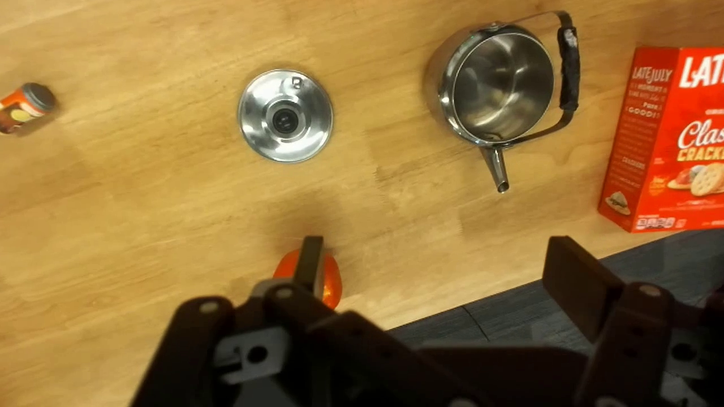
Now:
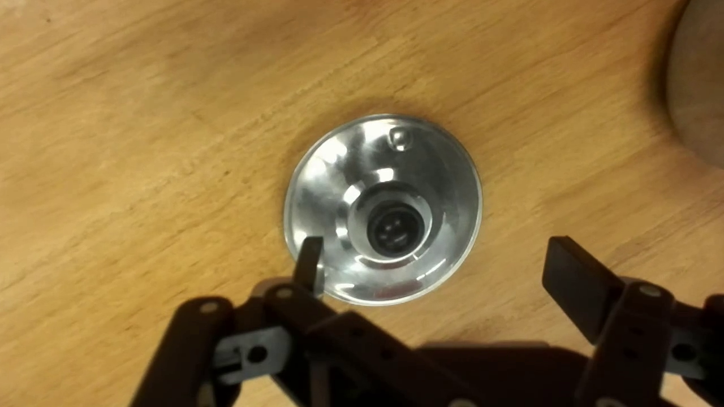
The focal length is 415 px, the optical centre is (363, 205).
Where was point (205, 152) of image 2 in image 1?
[208, 69]
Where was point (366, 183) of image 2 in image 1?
[277, 99]
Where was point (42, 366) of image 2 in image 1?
[110, 155]
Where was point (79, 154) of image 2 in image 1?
[152, 57]
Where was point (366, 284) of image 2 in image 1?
[271, 148]
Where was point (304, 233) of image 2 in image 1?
[246, 116]
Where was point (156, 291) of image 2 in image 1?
[172, 130]
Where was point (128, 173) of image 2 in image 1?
[171, 70]
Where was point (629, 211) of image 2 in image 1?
[409, 146]
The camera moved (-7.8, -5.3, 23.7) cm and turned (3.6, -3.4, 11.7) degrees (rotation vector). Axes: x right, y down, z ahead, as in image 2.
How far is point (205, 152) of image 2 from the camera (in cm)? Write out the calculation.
Match in image 1: (208, 69)
Lens distortion: small
Without the rotation = (208, 69) rotated by (-3.6, 3.4, -11.7) degrees = (217, 130)
Shift in y = 130 − 152 = -22 px
Pixels from centre = 130 − 205 = -75 px
Depth = (focal length × move down − pixels from centre × move ahead) ÷ shift = (415 × (-5.3) − (-75) × 23.7) ÷ (-22) = (-2199.5 − (-1777.5)) ÷ (-22) = -422 ÷ (-22) = 19.2 cm
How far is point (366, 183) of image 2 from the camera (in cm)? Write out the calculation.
Match in image 1: (277, 99)
Lens distortion: small
Without the rotation = (277, 99) rotated by (-3.6, 3.4, -11.7) degrees = (287, 144)
Shift in x = 287 − 366 = -79 px
Pixels from centre = 287 − 363 = -76 px
Depth = (focal length × move right − pixels from centre × move ahead) ÷ shift = (415 × (-7.8) − (-76) × 23.7) ÷ (-79) = (-3237 − (-1801.2)) ÷ (-79) = -1435.8 ÷ (-79) = 18.2 cm
